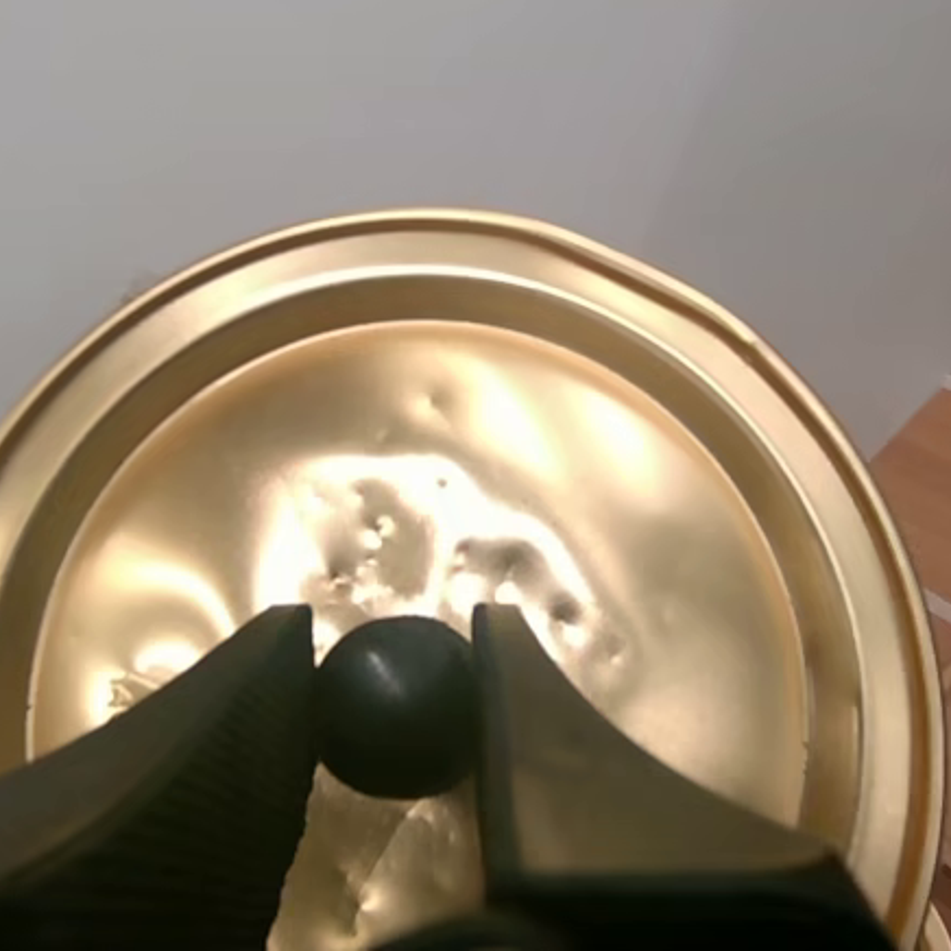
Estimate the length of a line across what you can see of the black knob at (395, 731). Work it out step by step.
Physical size ≈ 2.5 cm
Opposite edges: (395, 618), (395, 797)
Size in pixels = 797 - 618 = 179 px
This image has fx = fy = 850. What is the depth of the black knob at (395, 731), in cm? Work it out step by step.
Distance = focal length · physical size / size in pixels = 850 · 2.5 / 179 = 11.9 cm
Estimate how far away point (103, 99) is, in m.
0.281
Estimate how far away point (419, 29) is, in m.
0.329
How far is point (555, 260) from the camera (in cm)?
14.8
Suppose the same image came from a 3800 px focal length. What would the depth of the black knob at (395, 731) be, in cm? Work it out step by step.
Distance = focal length · physical size / size in pixels = 3800 · 2.5 / 179 = 53.1 cm
